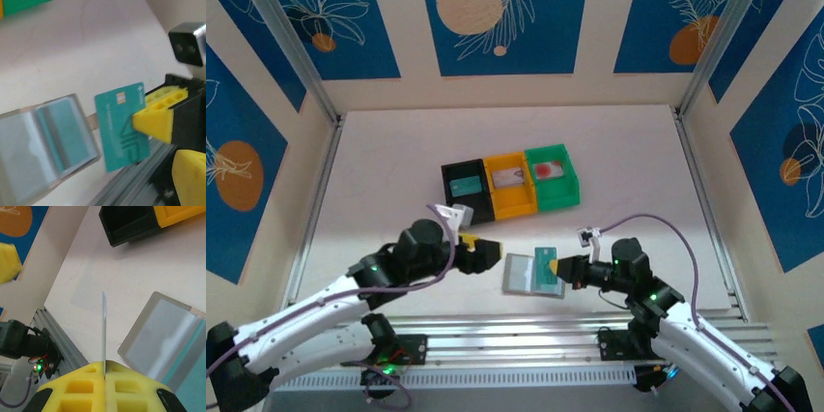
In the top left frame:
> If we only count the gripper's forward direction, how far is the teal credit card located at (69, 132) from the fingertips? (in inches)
7.4 in
